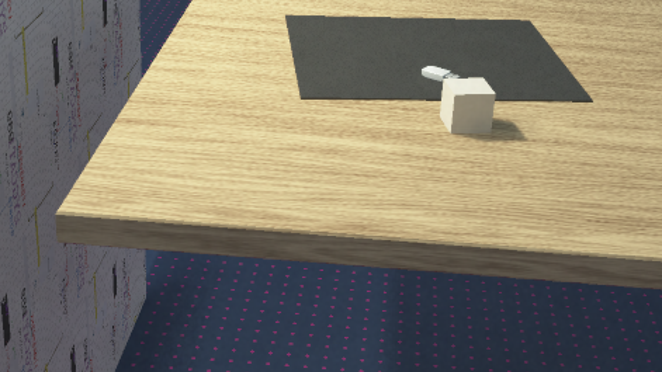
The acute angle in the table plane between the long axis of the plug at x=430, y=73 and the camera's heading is 57 deg.
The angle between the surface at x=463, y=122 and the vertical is 0 deg.
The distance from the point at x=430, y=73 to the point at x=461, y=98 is 13.3 cm.
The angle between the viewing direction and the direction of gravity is 63 deg.
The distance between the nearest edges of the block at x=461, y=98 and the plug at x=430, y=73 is 7.5 cm.
